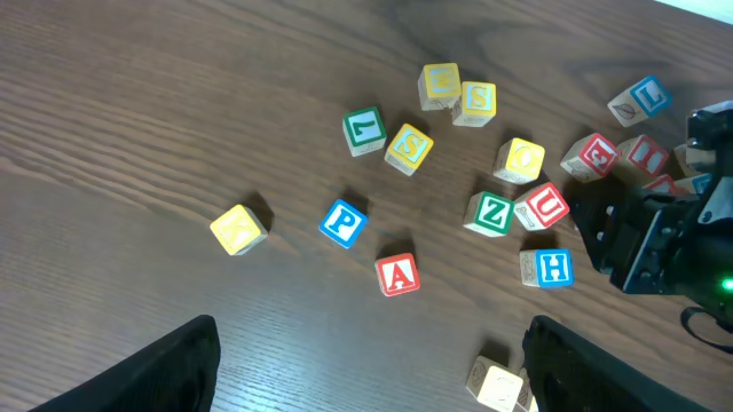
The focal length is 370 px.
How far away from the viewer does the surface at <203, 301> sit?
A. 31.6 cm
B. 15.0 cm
A
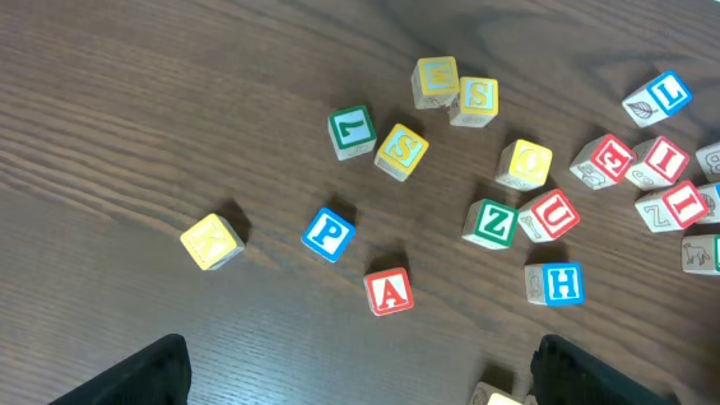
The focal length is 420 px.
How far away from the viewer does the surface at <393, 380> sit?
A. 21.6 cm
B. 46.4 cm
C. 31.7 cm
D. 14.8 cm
C
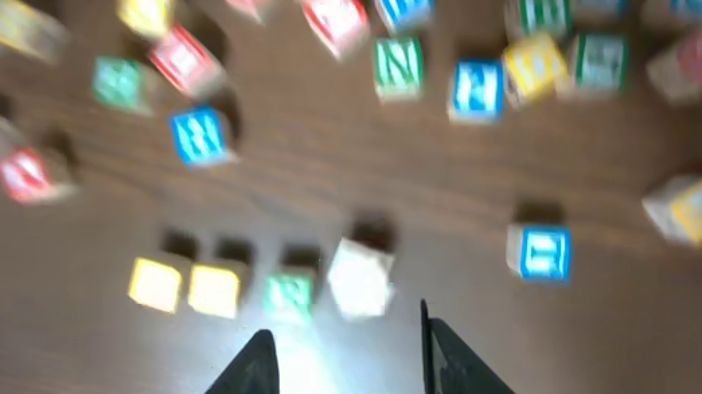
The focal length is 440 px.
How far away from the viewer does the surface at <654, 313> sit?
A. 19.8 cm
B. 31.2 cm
B
